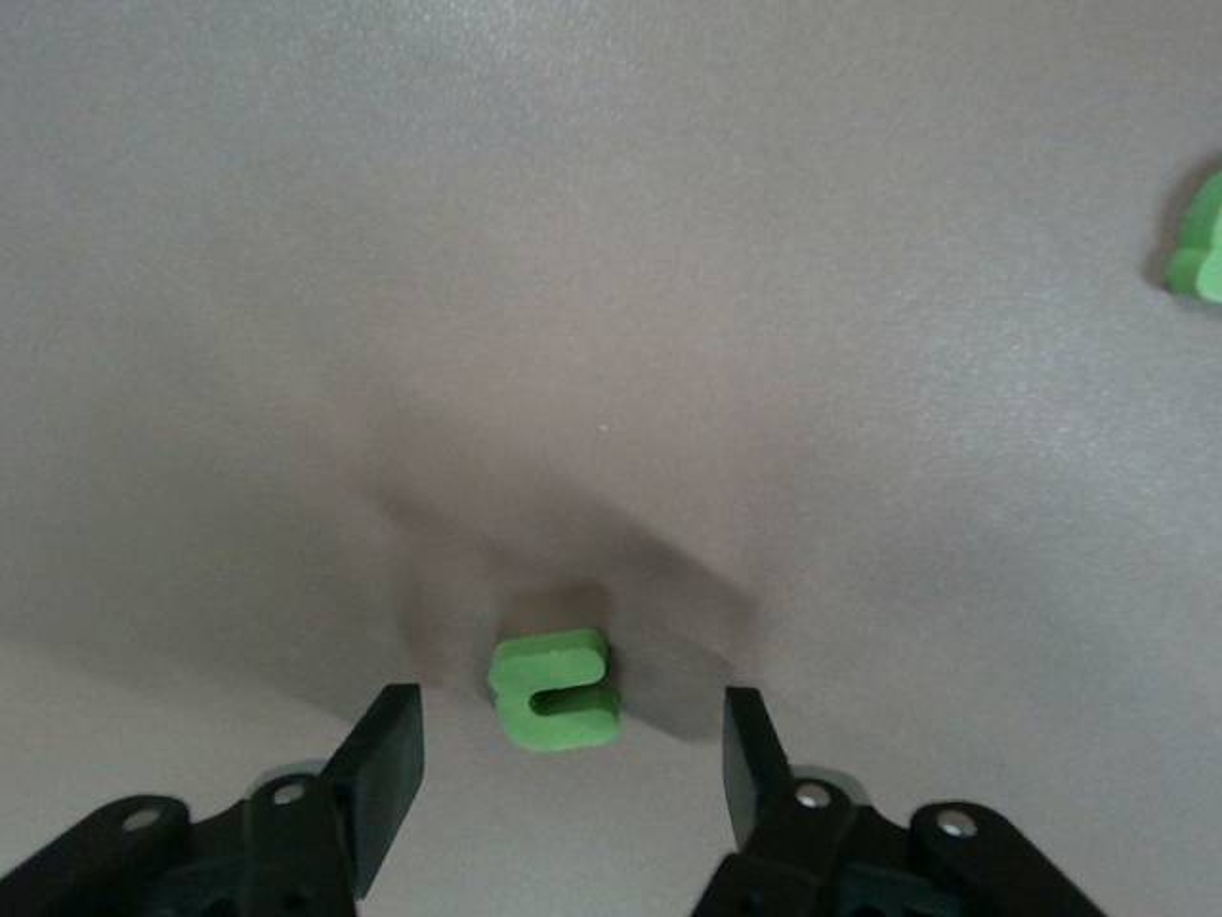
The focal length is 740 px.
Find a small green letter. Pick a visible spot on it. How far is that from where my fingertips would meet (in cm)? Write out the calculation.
Where the fingertips would meet: at (570, 746), depth: about 16.4 cm
Small green letter: at (554, 707), depth: about 15.7 cm
Forward = object depth - fingertip depth = 15.7 - 16.4 = -0.7 cm
Right of the fingertips: about -0.3 cm
Down from the fingertips: about -1.1 cm
Distance = sqrt(forward^2 + right^2 + down^2) = sqrt((-0.7)^2 + (-0.3)^2 + (-1.1)^2) = 1.3 cm
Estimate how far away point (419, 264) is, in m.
0.133
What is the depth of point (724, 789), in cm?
16.7
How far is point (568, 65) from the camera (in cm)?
12.3
